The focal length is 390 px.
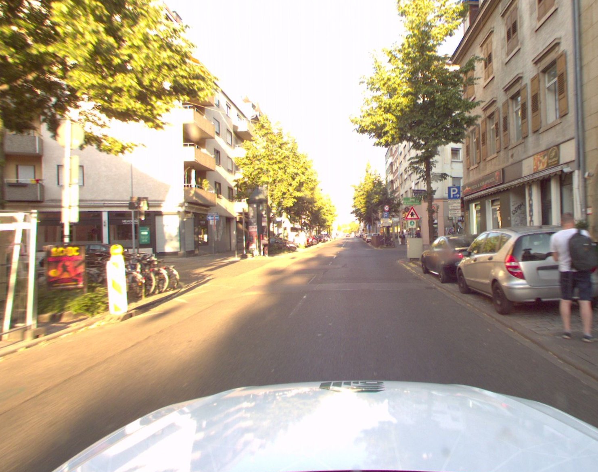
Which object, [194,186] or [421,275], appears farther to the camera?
[194,186]

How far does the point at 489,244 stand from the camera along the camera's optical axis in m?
7.36

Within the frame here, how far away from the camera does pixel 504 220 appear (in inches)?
672

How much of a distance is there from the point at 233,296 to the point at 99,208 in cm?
2172

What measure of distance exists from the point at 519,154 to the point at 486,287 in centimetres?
1032

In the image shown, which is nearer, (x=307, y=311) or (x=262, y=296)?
(x=307, y=311)

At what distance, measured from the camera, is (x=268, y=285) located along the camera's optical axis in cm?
1224

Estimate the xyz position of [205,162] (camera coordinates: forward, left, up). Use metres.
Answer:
(31.97, 7.17, 5.77)

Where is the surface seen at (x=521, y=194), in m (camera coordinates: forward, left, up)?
(16.15, -9.86, 1.81)

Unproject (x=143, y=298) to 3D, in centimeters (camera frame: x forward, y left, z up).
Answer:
(1089, 401, -162)

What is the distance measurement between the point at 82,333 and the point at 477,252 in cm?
800

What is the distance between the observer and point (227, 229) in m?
42.0

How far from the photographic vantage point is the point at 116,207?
28580mm

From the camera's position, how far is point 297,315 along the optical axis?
7484mm

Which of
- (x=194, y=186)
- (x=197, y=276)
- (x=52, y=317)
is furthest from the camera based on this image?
(x=194, y=186)

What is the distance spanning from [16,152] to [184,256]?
38.6 feet

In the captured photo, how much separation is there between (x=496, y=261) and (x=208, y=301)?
6.85 meters

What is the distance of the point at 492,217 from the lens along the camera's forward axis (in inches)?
752

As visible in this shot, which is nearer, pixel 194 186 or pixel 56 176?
pixel 56 176

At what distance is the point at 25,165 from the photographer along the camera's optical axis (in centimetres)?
2787

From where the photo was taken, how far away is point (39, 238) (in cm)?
707

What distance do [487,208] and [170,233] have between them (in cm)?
2175

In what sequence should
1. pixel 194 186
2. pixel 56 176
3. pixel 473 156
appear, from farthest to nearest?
pixel 194 186 > pixel 56 176 > pixel 473 156
